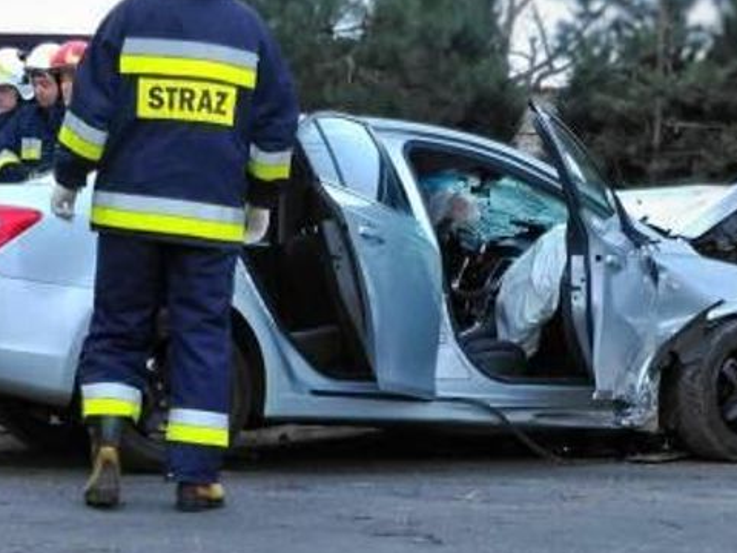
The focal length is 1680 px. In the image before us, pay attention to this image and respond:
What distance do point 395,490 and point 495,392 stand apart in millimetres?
873

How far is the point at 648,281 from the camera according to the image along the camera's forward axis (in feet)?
26.1

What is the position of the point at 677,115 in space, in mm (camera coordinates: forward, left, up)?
(15119, -2658, 1377)

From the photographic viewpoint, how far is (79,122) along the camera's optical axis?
5.92 m

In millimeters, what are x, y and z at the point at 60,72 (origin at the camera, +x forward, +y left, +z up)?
(10899, 2000, 1329)

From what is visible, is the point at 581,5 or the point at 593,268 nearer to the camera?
the point at 593,268

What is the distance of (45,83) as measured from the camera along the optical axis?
35.7 ft

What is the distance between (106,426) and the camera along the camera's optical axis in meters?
6.08

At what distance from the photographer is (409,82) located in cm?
1435

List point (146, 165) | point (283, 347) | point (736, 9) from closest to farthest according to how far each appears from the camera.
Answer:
point (146, 165)
point (283, 347)
point (736, 9)

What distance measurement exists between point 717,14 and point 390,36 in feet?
8.64

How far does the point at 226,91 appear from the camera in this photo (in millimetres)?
5988

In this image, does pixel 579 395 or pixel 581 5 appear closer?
pixel 579 395

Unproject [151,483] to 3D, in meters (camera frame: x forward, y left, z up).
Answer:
(6.66, 0.87, -0.83)

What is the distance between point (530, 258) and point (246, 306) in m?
1.62

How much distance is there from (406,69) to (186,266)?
27.8ft

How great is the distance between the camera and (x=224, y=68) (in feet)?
19.6

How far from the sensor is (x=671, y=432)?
27.0 feet

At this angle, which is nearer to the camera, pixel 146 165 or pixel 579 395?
pixel 146 165

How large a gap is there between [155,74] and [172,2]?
26 centimetres

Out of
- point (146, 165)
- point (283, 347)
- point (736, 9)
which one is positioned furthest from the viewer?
point (736, 9)

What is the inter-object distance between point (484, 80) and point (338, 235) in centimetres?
744

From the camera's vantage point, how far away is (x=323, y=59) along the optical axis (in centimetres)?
1450
